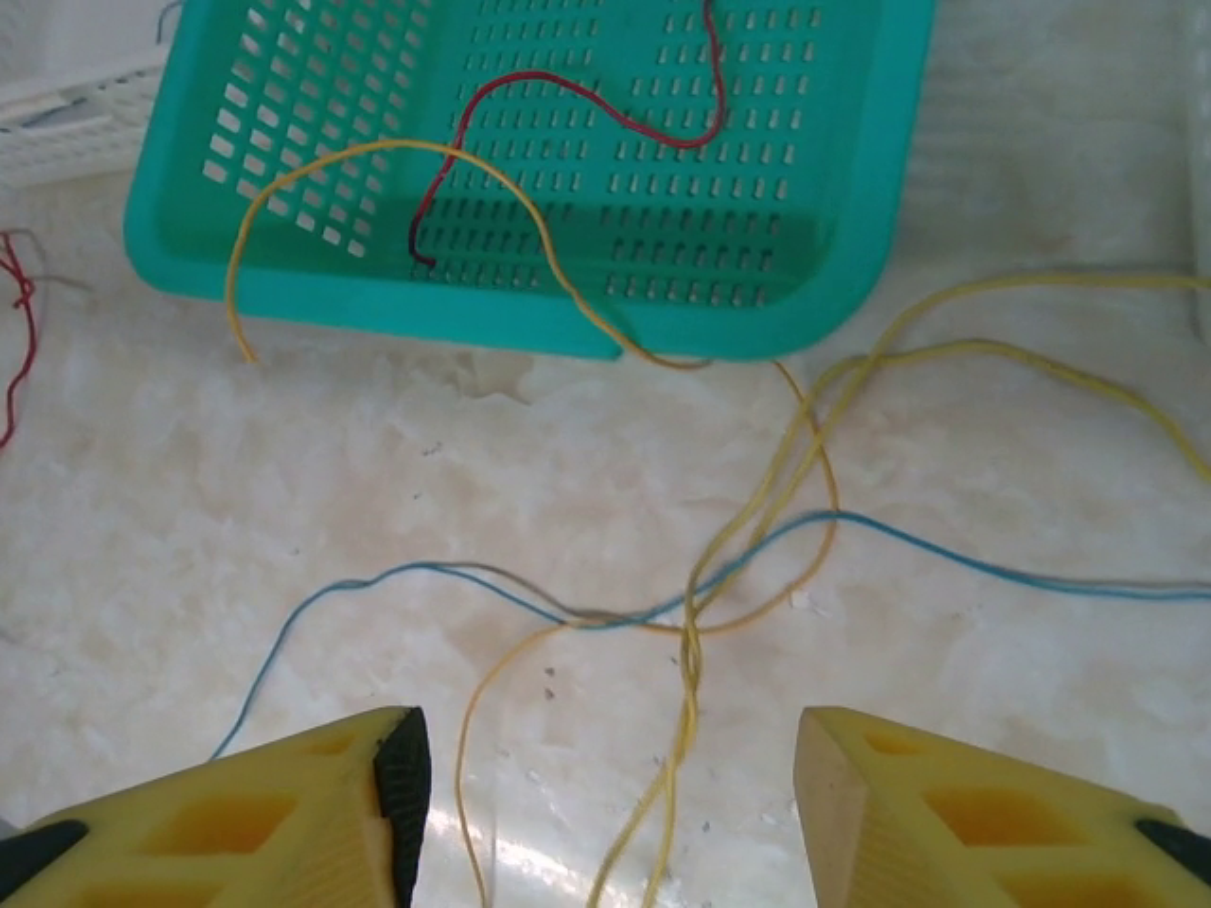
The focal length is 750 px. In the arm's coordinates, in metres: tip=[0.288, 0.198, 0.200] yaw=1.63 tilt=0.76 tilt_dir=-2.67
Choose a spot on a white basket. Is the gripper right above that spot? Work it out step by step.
White basket: at (82, 104)
Going straight down, the gripper lands at: (795, 672)
Error right in the image ≈ -0.310 m
Error up in the image ≈ 0.265 m
Image right, in the arm's axes = (cos(yaw), sin(yaw)) = (cos(1.63), sin(1.63)) = (-0.059, 0.998)
Image up, in the arm's axes = (-sin(yaw), cos(yaw)) = (-0.998, -0.059)
Move = error right * image right + error up * image up = -0.310 * (-0.059, 0.998) + 0.265 * (-0.998, -0.059) = (-0.246, -0.325) m
New position = tip + move = (0.288, 0.198) + (-0.246, -0.325) = (0.042, -0.127) m
Distance to move = sqrt((-0.246)^2 + (-0.325)^2) = 0.408 m
Lined up (within 0.02 m)? 0.408 >= 0.02, so no
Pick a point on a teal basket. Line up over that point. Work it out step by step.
Teal basket: at (729, 250)
Going straight down, the gripper lands at: (795, 672)
Error right in the image ≈ -0.014 m
Error up in the image ≈ 0.162 m
Image right, in the arm's axes = (cos(yaw), sin(yaw)) = (cos(1.63), sin(1.63)) = (-0.059, 0.998)
Image up, in the arm's axes = (-sin(yaw), cos(yaw)) = (-0.998, -0.059)
Move = error right * image right + error up * image up = -0.014 * (-0.059, 0.998) + 0.162 * (-0.998, -0.059) = (-0.161, -0.024) m
New position = tip + move = (0.288, 0.198) + (-0.161, -0.024) = (0.127, 0.174) m
Distance to move = sqrt((-0.161)^2 + (-0.024)^2) = 0.163 m
Already lined up (within 0.02 m)? 0.163 >= 0.02, so no
